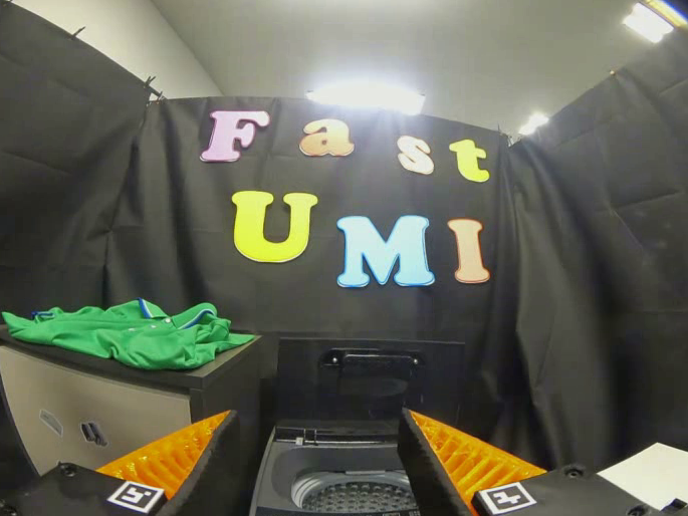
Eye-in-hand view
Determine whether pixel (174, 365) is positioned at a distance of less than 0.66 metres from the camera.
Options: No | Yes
Yes
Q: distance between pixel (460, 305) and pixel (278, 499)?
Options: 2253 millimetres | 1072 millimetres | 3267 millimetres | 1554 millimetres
1072 millimetres
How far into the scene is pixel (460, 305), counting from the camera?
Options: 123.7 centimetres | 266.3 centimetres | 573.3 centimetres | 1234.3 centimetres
123.7 centimetres
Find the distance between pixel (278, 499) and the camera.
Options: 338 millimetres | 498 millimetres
338 millimetres
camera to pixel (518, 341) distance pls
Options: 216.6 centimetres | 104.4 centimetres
104.4 centimetres
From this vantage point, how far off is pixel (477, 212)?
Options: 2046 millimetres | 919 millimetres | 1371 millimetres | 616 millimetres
1371 millimetres
